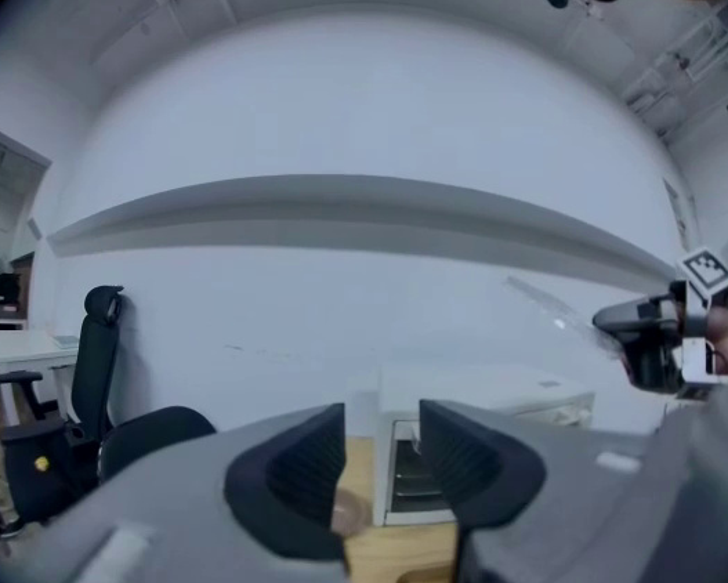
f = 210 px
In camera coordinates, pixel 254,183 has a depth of 58.6 cm.
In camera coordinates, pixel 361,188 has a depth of 60.7 cm.
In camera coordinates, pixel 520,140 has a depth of 54.5 cm.
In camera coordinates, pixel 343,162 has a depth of 54.1 cm.
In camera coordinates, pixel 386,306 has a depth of 67.1 cm.
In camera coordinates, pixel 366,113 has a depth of 56.1 cm.
